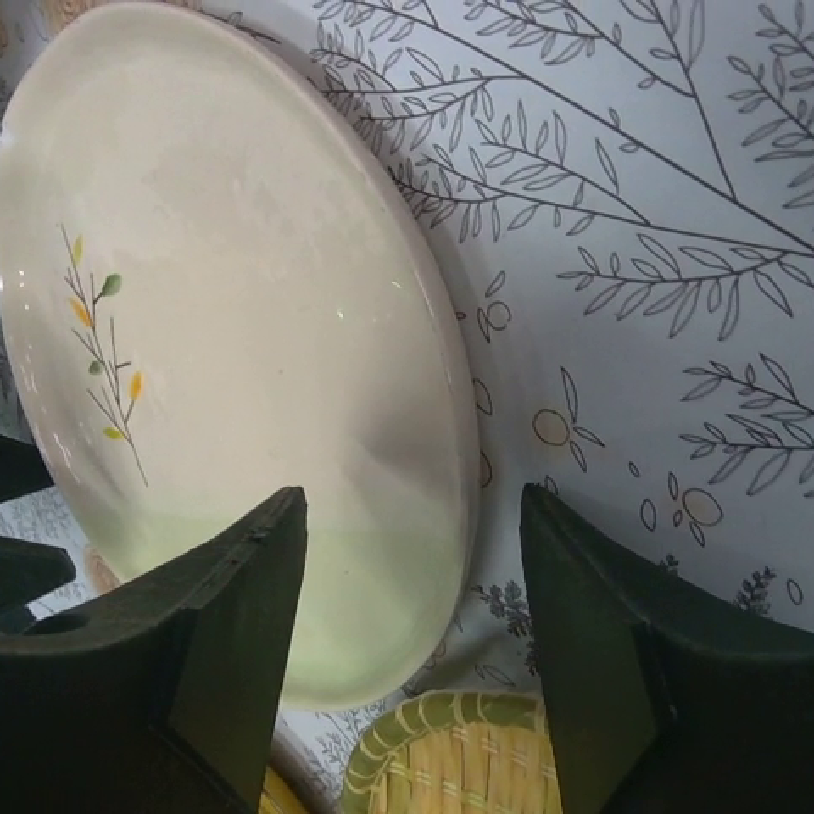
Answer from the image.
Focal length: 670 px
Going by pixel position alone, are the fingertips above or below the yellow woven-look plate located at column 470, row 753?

above

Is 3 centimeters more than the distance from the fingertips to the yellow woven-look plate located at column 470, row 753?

no

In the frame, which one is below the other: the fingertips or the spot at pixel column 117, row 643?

the spot at pixel column 117, row 643

